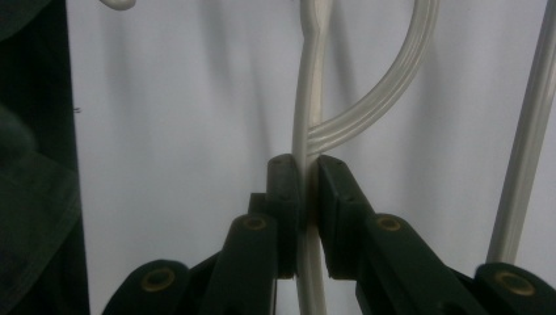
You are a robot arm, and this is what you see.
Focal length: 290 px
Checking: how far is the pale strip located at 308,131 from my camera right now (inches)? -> 3.4in.
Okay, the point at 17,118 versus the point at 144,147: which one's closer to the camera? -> The point at 144,147.
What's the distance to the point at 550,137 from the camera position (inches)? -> 6.6in.
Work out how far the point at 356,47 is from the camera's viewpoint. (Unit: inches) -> 6.5in.
